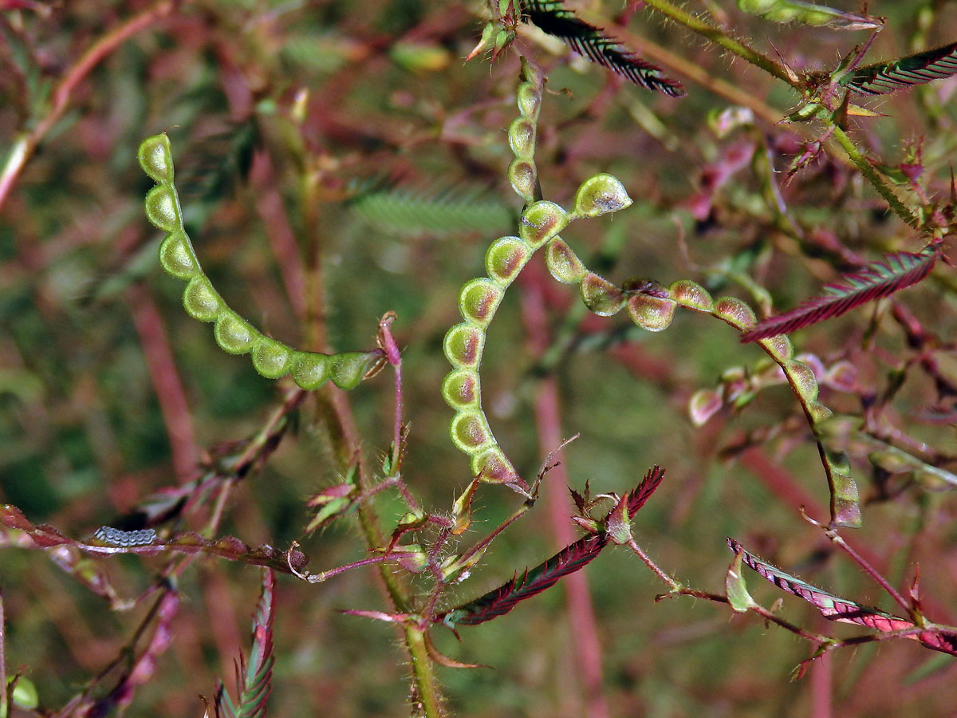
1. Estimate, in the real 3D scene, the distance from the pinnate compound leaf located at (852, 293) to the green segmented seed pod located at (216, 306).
0.062 m
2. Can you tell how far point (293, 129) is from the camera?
0.167 m
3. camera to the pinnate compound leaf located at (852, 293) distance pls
0.114 m
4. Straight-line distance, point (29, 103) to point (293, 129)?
0.036 m
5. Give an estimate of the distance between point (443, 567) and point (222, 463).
0.039 m
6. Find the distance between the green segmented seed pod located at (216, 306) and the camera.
0.113 m
